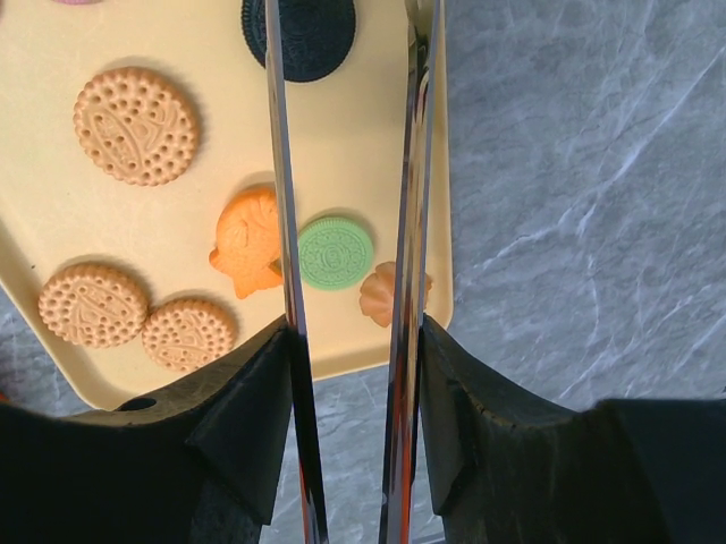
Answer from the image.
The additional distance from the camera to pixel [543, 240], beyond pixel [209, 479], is 20.5 centimetres.
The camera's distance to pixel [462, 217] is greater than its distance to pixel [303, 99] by 5.3 centimetres.
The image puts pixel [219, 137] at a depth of 20.4 centimetres.
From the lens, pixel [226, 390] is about 8.4 centimetres away.
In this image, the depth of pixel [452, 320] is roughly 29.4 centimetres.
